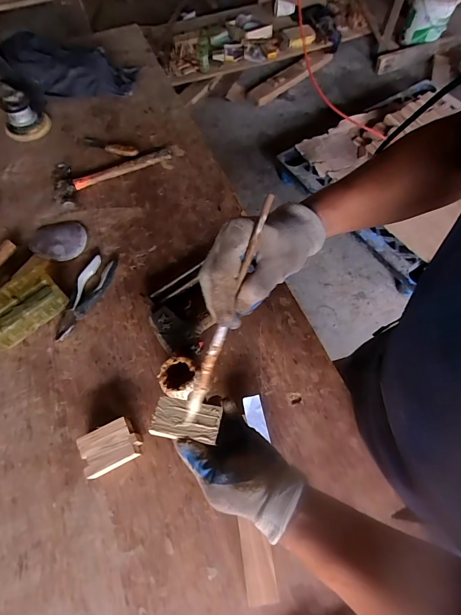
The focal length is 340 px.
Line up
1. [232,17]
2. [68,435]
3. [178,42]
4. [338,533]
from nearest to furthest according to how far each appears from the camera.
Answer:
[338,533] → [68,435] → [178,42] → [232,17]

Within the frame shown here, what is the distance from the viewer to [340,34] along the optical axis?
210.8cm

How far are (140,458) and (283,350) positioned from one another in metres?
0.32

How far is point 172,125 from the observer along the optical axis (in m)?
0.93

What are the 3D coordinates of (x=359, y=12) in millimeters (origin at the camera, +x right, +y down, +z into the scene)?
(821, -1874, 2159)

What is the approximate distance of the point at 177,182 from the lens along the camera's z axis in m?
0.84

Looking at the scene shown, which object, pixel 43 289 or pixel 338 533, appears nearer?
pixel 338 533

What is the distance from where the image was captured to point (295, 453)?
0.58 meters

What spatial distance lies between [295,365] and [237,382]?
11.5 cm

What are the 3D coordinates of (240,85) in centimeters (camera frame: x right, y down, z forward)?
(5.9, -131.3, 201.4)

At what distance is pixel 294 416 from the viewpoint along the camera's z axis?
1.988 feet

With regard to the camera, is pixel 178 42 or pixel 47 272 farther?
pixel 178 42

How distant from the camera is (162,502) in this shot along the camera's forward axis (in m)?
0.56

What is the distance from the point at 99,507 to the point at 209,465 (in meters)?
0.29

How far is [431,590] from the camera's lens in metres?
0.28

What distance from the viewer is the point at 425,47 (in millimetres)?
2111

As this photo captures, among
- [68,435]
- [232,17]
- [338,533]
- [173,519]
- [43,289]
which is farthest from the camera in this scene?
[232,17]

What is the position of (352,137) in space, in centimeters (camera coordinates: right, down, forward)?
(61.8, -85.8, 171.8)

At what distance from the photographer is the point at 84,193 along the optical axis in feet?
2.68

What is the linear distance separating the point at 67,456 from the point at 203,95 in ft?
6.81

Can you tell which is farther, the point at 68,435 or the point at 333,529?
the point at 68,435

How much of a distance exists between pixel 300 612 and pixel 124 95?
1214 mm

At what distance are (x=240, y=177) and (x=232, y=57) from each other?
0.74 meters
